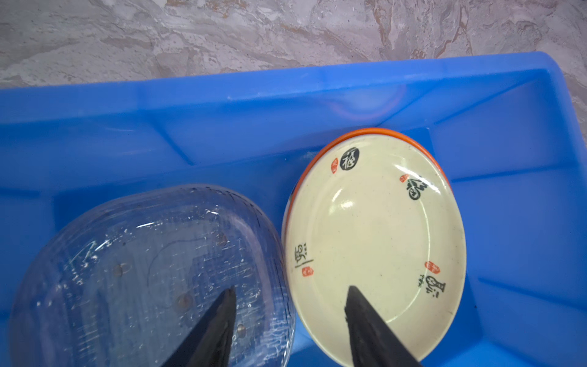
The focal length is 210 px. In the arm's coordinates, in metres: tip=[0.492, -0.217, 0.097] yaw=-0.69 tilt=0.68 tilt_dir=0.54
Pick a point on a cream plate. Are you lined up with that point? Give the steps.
Cream plate: at (374, 233)
Where the gripper would land if lowered vertically: (271, 268)
Offset right in the picture: about 0.079 m
Offset up in the picture: about 0.022 m
Picture right, in the arm's axes = (cos(yaw), sin(yaw)) = (cos(-0.69), sin(-0.69)) = (0.771, -0.637)
Picture up, in the arm's axes = (-sin(yaw), cos(yaw)) = (0.637, 0.771)
Move = offset right * picture right + offset up * picture up = 0.079 * (0.771, -0.637) + 0.022 * (0.637, 0.771) = (0.075, -0.033) m
Target = tip + move = (0.492, -0.217) + (0.075, -0.033) = (0.567, -0.250) m
Distance to move = sqrt(0.075^2 + (-0.033)^2) = 0.082 m
Lined up (within 0.02 m)? 0.082 >= 0.02, so no
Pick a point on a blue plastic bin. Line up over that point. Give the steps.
Blue plastic bin: at (94, 143)
Where the gripper would land if lowered vertically: (271, 268)
Offset right in the picture: about -0.087 m
Offset up in the picture: about 0.064 m
Picture right, in the arm's axes = (cos(yaw), sin(yaw)) = (cos(-0.69), sin(-0.69)) = (0.771, -0.637)
Picture up, in the arm's axes = (-sin(yaw), cos(yaw)) = (0.637, 0.771)
Move = offset right * picture right + offset up * picture up = -0.087 * (0.771, -0.637) + 0.064 * (0.637, 0.771) = (-0.026, 0.105) m
Target = tip + move = (0.492, -0.217) + (-0.026, 0.105) = (0.466, -0.112) m
Distance to move = sqrt((-0.026)^2 + 0.105^2) = 0.108 m
Lined up before the move (within 0.02 m)? 0.108 >= 0.02, so no
